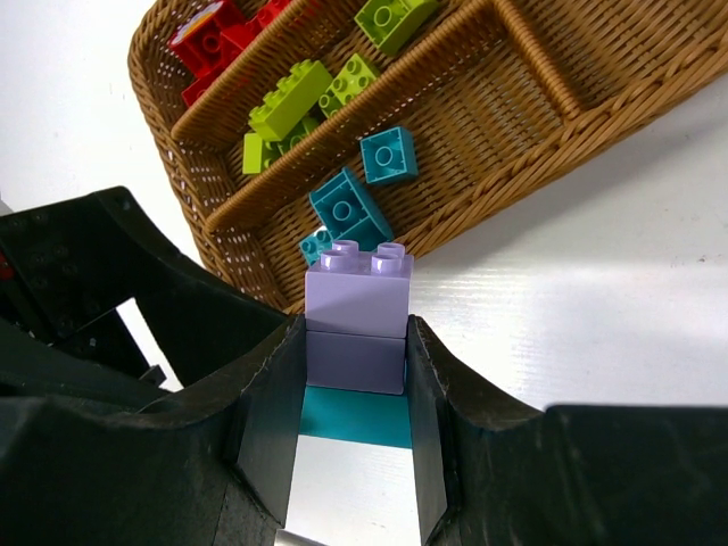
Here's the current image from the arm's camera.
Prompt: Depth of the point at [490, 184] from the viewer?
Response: Its depth is about 24.5 cm.

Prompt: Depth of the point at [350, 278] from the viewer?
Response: Its depth is about 13.4 cm.

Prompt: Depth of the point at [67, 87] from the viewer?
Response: Its depth is about 53.5 cm.

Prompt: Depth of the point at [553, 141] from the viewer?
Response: Its depth is about 23.0 cm.

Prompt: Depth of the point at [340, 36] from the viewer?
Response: Its depth is about 33.7 cm.

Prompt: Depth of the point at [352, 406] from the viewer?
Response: Its depth is about 14.3 cm.

